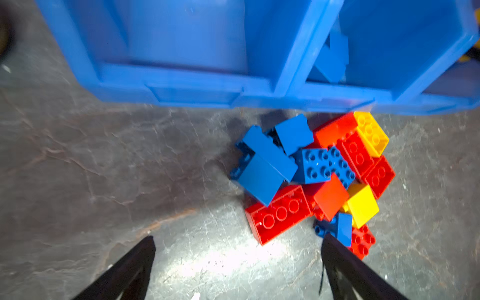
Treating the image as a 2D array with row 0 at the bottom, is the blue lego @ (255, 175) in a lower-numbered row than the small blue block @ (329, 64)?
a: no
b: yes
b: yes
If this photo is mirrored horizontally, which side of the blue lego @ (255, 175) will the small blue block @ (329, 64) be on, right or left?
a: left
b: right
a: left
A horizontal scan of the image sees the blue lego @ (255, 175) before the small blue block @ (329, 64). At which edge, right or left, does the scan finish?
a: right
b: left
a: right
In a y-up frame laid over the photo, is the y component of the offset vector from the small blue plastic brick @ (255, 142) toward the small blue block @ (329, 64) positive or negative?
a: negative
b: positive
b: positive
